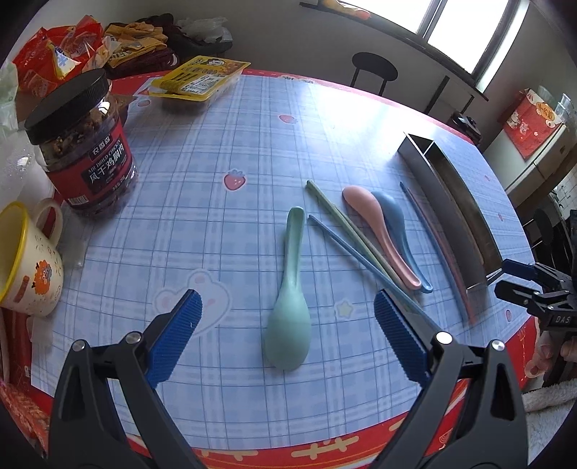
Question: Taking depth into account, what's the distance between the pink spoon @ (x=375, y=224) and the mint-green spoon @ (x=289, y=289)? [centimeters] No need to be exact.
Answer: 12cm.

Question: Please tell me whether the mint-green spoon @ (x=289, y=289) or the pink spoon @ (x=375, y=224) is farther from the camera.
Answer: The pink spoon.

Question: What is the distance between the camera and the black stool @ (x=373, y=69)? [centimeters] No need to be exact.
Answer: 84cm.

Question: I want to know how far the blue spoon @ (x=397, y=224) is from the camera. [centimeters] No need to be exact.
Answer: 24cm.

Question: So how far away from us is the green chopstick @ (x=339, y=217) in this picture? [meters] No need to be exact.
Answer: 0.24m.

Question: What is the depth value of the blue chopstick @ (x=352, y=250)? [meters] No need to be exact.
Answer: 0.22m.

